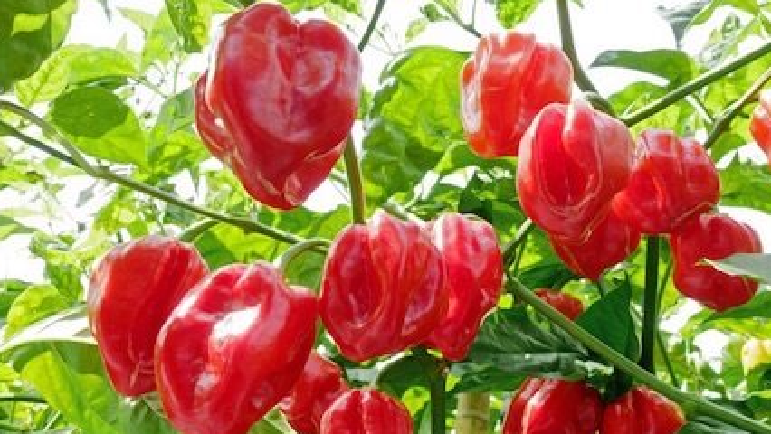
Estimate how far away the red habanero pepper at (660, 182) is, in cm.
43.5
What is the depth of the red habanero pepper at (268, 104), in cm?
33.4
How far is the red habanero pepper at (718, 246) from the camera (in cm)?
46.5
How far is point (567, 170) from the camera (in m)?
0.380
